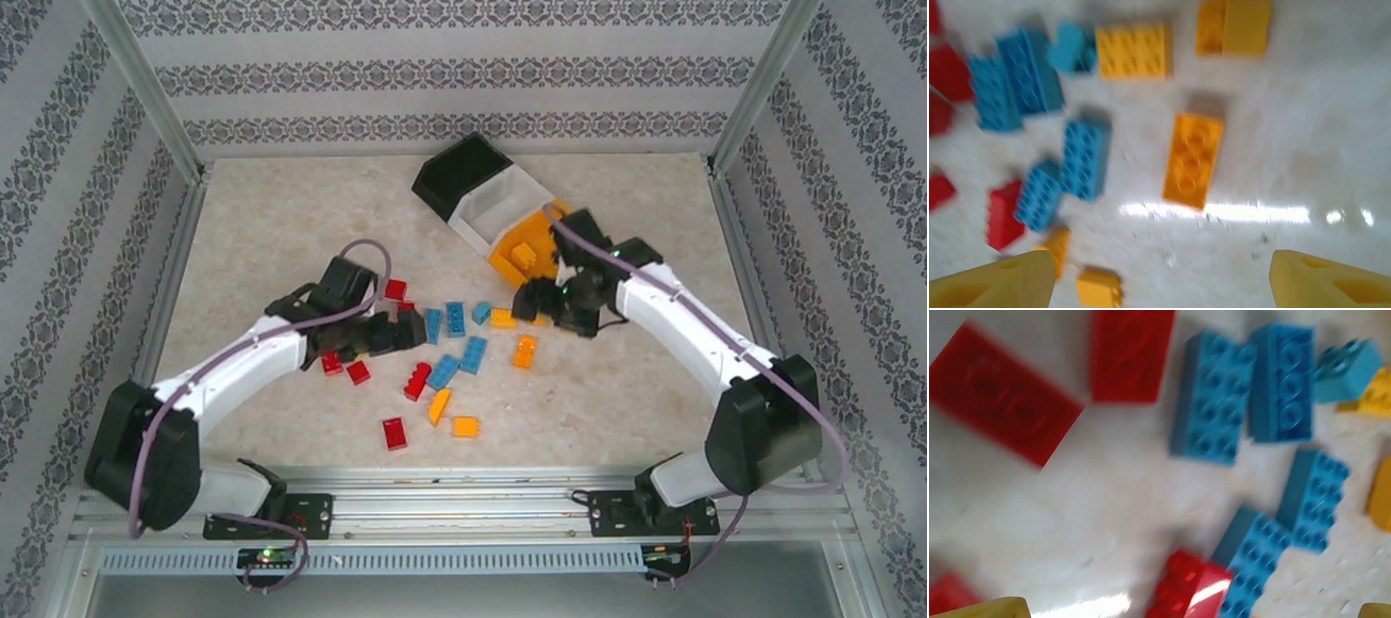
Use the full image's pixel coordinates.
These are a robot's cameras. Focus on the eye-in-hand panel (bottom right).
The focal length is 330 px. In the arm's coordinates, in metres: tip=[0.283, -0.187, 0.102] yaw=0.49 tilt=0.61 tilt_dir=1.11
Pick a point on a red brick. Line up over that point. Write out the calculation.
Red brick: pixel (1180, 616)
Where the gripper would land: (1109, 544)
Gap right in the image ≈ 0.027 m
Gap up in the image ≈ -0.032 m
Image right, in the arm's axes = (cos(yaw), sin(yaw)) = (cos(0.49), sin(0.49)) = (0.882, 0.471)
Image up, in the arm's axes = (-sin(yaw), cos(yaw)) = (-0.471, 0.882)
Move = gap right × image right + gap up × image up = 0.027 × (0.882, 0.471) + (-0.032) × (-0.471, 0.882) = (0.039, -0.016) m
Target = tip + move = (0.283, -0.187) + (0.039, -0.016) = (0.322, -0.203) m
Length of the move = √(0.039² + (-0.016)²) = 0.042 m
Lined up already (within 0.02 m)? 0.042 ≥ 0.02, so no
